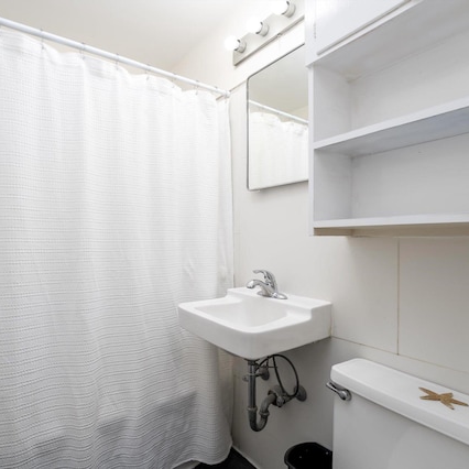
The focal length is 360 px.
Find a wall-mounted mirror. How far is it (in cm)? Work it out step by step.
Pixel: (279, 123)
Opposite edges: (273, 186), (286, 54)
Apparent span = √((286 − 273)² + (186 − 54)²) = 133 px
Real span ≈ 50.0 cm
Distance from the camera = focal length × real span / apparent span = 360 × 50.0 / 133 = 135.3 cm
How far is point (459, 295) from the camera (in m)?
0.902
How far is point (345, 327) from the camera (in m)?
1.135
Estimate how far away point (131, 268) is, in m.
1.322
